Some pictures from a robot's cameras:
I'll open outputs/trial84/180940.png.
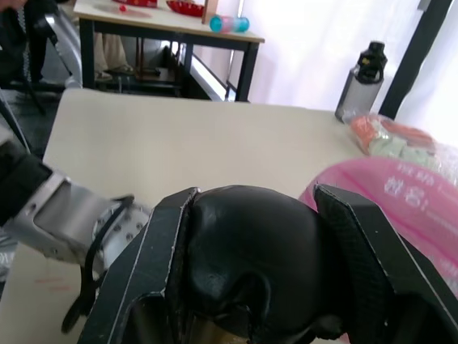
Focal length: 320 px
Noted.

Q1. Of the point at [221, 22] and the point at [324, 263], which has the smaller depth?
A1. the point at [324, 263]

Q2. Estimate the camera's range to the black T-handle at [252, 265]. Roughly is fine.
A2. about 6 cm

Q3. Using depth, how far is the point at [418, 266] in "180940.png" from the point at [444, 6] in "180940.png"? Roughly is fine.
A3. about 102 cm

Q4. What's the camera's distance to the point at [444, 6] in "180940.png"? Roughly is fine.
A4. about 81 cm

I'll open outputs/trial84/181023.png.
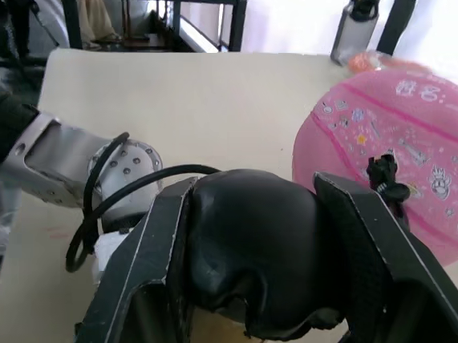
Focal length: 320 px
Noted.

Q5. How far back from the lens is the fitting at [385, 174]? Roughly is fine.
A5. about 20 cm

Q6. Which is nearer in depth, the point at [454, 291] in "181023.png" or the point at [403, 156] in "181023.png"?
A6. the point at [454, 291] in "181023.png"

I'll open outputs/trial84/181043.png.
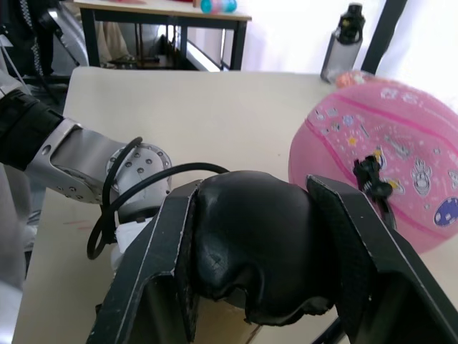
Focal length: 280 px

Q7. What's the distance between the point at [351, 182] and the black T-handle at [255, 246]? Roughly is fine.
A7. about 18 cm

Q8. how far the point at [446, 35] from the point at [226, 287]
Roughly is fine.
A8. about 96 cm

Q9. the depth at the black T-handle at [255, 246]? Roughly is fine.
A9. about 7 cm

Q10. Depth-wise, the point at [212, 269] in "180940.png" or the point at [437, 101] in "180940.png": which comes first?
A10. the point at [212, 269] in "180940.png"

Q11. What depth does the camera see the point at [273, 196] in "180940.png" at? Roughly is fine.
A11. about 8 cm

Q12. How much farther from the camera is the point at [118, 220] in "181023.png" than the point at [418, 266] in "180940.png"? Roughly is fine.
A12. 16 cm

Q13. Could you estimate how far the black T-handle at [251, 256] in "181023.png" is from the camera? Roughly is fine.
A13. about 6 cm

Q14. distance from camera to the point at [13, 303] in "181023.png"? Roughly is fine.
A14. about 23 cm

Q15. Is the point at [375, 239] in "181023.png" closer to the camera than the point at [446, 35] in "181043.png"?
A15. yes

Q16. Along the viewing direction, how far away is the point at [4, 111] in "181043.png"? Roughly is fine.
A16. about 21 cm

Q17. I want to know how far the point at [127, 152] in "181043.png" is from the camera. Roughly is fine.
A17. about 24 cm

